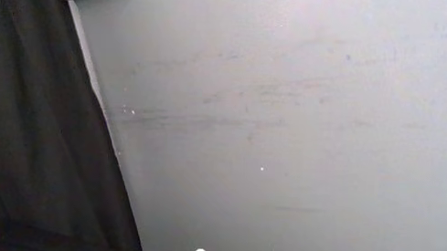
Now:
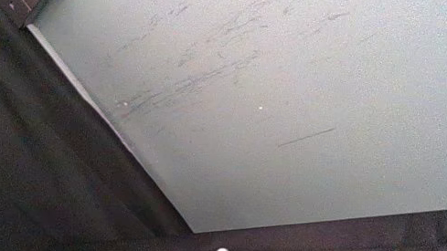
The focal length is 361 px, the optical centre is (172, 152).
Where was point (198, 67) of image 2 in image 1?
[221, 111]
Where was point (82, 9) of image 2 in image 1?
[134, 12]
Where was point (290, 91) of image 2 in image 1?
[294, 166]
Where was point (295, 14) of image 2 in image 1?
[329, 106]
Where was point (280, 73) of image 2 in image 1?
[292, 147]
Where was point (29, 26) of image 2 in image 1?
[70, 1]
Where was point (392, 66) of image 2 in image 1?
[388, 181]
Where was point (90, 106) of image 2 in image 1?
[97, 100]
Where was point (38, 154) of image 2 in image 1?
[27, 125]
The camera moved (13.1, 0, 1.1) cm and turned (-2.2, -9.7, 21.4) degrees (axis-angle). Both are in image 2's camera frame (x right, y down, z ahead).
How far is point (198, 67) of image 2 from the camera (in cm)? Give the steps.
Match in image 1: (221, 111)
Lens distortion: small
With the camera's turn undone = (221, 111) rotated by (2.2, 9.7, -21.4) degrees = (262, 68)
Shift in x = 262 - 198 = 64 px
Pixels from centre = 262 - 172 = 90 px
Depth = (focal length * move right - pixels from centre * move ahead) / shift = (361 * 13.1 - 90 * 1.1) / 64 = (4729.1 - 99) / 64 = 4630.1 / 64 = 72.3 cm
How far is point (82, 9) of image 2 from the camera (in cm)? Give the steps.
Match in image 1: (134, 12)
Lens distortion: small
With the camera's turn undone = (134, 12) rotated by (2.2, 9.7, -21.4) degrees = (143, 11)
Shift in x = 143 - 82 = 61 px
Pixels from centre = 143 - 172 = -29 px
Depth = (focal length * move right - pixels from centre * move ahead) / shift = (361 * 13.1 - (-29) * 1.1) / 61 = (4729.1 - (-31.9)) / 61 = 4761 / 61 = 78.0 cm
